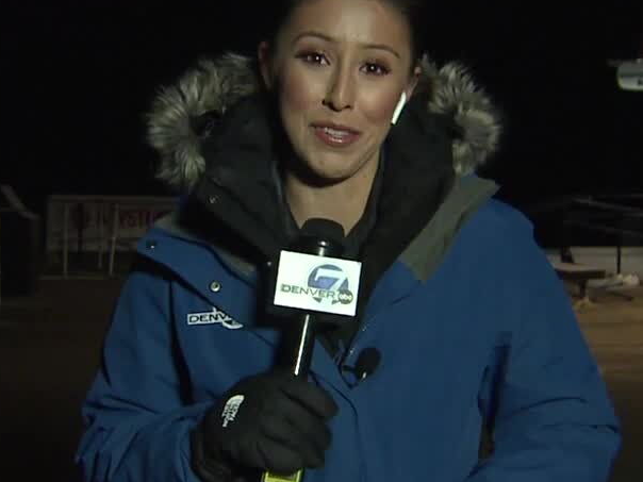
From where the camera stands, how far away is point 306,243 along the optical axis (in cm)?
227

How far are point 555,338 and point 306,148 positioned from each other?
0.52 metres

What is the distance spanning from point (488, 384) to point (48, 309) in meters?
13.6

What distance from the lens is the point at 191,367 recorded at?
238cm

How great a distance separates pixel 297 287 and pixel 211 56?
73 centimetres

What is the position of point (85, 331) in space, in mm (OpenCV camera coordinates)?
(-2143, 822, 13834)

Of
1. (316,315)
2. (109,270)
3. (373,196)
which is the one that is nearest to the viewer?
(316,315)

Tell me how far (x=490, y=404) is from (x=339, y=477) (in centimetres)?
32

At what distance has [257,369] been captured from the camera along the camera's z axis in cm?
235

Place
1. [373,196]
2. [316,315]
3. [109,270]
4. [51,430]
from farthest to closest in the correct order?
1. [109,270]
2. [51,430]
3. [373,196]
4. [316,315]

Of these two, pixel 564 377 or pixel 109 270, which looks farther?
pixel 109 270

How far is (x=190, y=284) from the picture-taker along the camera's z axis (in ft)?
7.79

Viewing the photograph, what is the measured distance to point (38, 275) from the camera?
59.4 feet

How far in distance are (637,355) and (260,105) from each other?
953 centimetres

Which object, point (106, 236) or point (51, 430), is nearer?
point (51, 430)

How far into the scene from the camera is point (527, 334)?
2.39 meters

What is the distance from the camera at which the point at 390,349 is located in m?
2.32

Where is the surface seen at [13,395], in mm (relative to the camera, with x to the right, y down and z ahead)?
(-2067, 1035, 10207)

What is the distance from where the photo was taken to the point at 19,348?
41.3 ft

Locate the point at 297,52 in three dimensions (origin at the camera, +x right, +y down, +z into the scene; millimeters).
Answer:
(-40, -312, 2522)

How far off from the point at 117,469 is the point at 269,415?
15.5 inches

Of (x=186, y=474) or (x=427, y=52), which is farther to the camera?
(x=427, y=52)

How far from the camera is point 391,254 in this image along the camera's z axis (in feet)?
7.79
